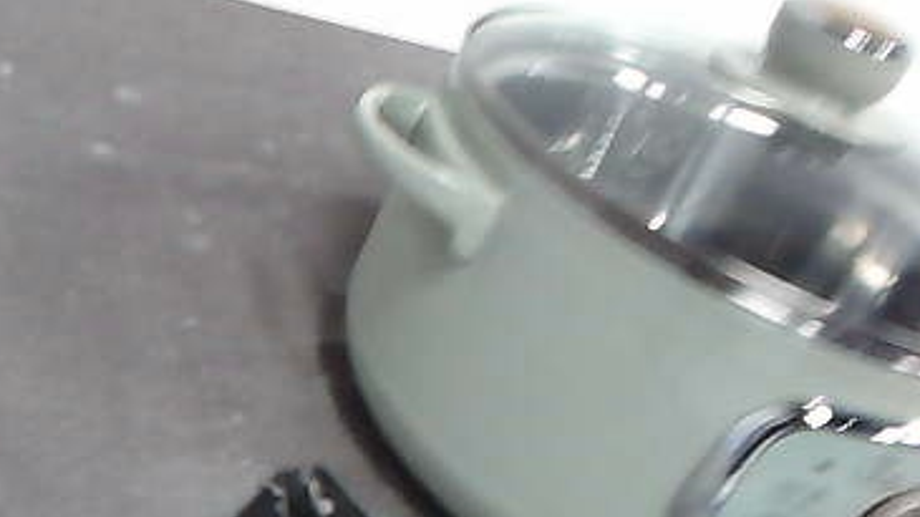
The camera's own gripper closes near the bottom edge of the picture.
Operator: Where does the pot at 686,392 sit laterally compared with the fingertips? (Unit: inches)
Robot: 4.3 right
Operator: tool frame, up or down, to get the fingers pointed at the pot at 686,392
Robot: down
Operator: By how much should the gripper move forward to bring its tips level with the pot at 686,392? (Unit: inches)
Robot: 7.0
